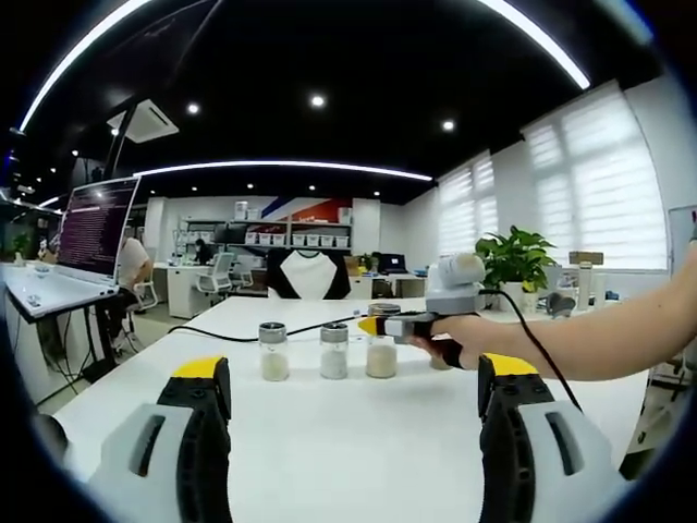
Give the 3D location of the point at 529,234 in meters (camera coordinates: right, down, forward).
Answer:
(0.703, -0.097, 0.732)

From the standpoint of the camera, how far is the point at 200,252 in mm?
3602

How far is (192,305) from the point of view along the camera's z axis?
254.9cm

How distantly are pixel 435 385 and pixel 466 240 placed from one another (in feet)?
11.423

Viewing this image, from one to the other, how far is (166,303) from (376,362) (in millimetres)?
4244

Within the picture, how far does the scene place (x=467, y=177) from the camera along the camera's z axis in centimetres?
327.2

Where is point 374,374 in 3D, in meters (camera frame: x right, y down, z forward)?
(0.029, 0.191, 0.344)

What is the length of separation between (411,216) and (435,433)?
5.490 metres

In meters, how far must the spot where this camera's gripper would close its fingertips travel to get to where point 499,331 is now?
0.169

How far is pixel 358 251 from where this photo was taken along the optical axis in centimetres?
521.2

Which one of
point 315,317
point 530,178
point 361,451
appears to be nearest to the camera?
point 361,451

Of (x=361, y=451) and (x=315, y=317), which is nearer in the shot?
(x=361, y=451)

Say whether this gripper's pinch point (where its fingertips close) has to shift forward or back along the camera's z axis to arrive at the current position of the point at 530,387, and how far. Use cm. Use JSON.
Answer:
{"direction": "back", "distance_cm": 6.3}

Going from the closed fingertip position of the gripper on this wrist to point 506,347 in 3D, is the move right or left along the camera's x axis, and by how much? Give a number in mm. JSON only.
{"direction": "right", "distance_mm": 155}

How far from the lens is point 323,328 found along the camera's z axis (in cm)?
34.4

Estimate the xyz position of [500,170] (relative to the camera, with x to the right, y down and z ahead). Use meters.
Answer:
(1.961, -1.201, 2.508)

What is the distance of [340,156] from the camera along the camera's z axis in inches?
151.29

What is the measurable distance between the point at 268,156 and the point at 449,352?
431.9 centimetres

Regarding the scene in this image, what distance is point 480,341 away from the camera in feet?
0.674

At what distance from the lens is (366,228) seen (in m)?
5.319

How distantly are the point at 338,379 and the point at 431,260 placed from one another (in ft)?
14.262

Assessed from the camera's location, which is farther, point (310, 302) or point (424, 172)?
point (424, 172)

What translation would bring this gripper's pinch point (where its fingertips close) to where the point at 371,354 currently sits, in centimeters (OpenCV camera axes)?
(2.7, 10.5, 22.4)

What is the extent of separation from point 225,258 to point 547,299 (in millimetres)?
3292

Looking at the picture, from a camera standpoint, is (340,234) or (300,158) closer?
(300,158)

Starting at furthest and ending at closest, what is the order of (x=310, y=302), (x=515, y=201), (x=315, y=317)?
(x=515, y=201) > (x=310, y=302) > (x=315, y=317)

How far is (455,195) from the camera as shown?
362.0cm
